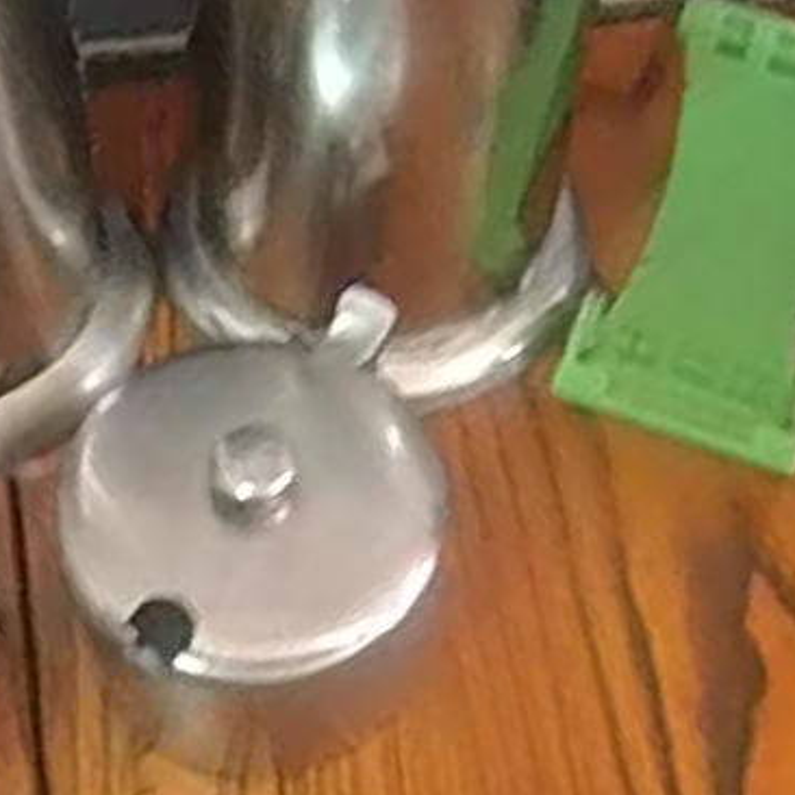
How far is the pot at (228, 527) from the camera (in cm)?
36.7
